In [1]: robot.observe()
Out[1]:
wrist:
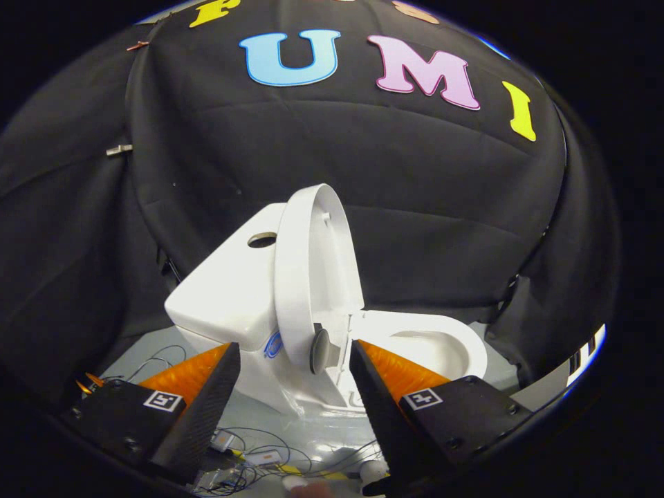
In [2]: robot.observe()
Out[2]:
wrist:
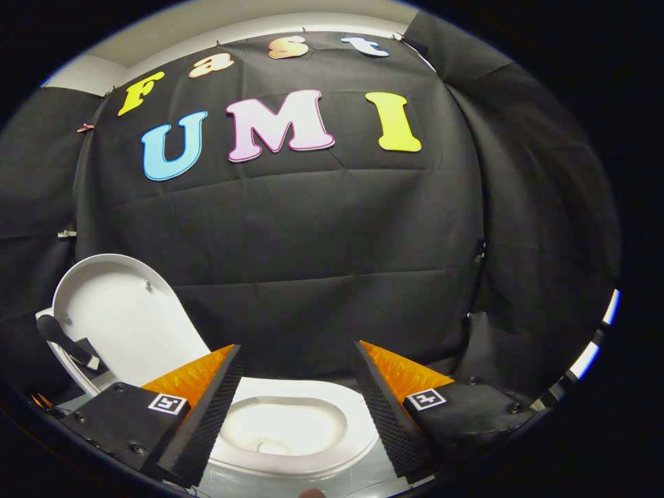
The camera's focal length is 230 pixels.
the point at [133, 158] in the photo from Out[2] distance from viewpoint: 61 centimetres
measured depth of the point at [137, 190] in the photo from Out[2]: 63 centimetres
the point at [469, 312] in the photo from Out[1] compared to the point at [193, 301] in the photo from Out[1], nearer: The point at [193, 301] in the photo from Out[1]
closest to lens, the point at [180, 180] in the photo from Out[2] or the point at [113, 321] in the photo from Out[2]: The point at [113, 321] in the photo from Out[2]
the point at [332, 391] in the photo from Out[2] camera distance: 39 centimetres
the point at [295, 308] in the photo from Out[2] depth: 73 centimetres
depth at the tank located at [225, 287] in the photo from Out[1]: 23 centimetres
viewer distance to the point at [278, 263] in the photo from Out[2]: 71 centimetres
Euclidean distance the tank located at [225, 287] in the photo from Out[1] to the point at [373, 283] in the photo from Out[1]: 77 centimetres
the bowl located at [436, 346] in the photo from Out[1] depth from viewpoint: 55 centimetres
